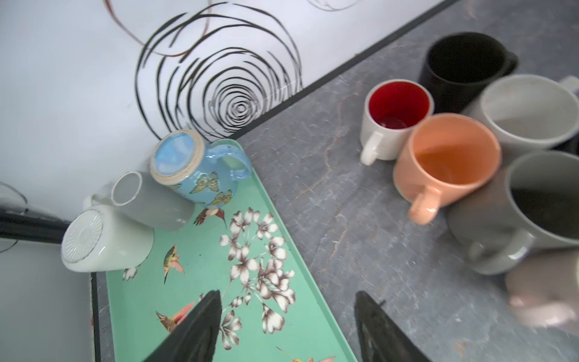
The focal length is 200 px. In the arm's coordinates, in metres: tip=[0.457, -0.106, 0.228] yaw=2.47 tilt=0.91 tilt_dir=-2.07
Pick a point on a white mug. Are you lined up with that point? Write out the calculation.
White mug: at (103, 241)
Where the gripper would land, going straight down: (317, 289)
Gap right in the image ~ -0.297 m
Gap up in the image ~ 0.058 m
Image right, in the arm's axes = (cos(yaw), sin(yaw)) = (cos(2.47), sin(2.47)) = (-0.783, 0.622)
Image up, in the arm's axes = (-sin(yaw), cos(yaw)) = (-0.622, -0.783)
Move = gap right * image right + gap up * image up = -0.297 * (-0.783, 0.622) + 0.058 * (-0.622, -0.783) = (0.196, -0.230) m
New position = tip + move = (0.457, -0.106) + (0.196, -0.230) = (0.653, -0.336) m
Length of the move = sqrt(0.196**2 + (-0.230)**2) = 0.302 m
Lined up (within 0.02 m)? 0.302 >= 0.02, so no
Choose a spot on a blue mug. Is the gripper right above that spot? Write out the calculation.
Blue mug: at (194, 169)
Where the gripper would land, going straight down: (317, 289)
Gap right in the image ~ -0.149 m
Gap up in the image ~ 0.137 m
Image right, in the arm's axes = (cos(yaw), sin(yaw)) = (cos(2.47), sin(2.47)) = (-0.783, 0.622)
Image up, in the arm's axes = (-sin(yaw), cos(yaw)) = (-0.622, -0.783)
Move = gap right * image right + gap up * image up = -0.149 * (-0.783, 0.622) + 0.137 * (-0.622, -0.783) = (0.031, -0.200) m
New position = tip + move = (0.457, -0.106) + (0.031, -0.200) = (0.488, -0.306) m
Length of the move = sqrt(0.031**2 + (-0.200)**2) = 0.202 m
Lined up (within 0.02 m)? 0.202 >= 0.02, so no
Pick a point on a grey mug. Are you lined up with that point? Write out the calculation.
Grey mug: at (150, 204)
Where the gripper would land, going straight down: (317, 289)
Gap right in the image ~ -0.237 m
Gap up in the image ~ 0.108 m
Image right, in the arm's axes = (cos(yaw), sin(yaw)) = (cos(2.47), sin(2.47)) = (-0.783, 0.622)
Image up, in the arm's axes = (-sin(yaw), cos(yaw)) = (-0.622, -0.783)
Move = gap right * image right + gap up * image up = -0.237 * (-0.783, 0.622) + 0.108 * (-0.622, -0.783) = (0.118, -0.232) m
New position = tip + move = (0.457, -0.106) + (0.118, -0.232) = (0.575, -0.338) m
Length of the move = sqrt(0.118**2 + (-0.232)**2) = 0.260 m
Lined up (within 0.02 m)? 0.260 >= 0.02, so no
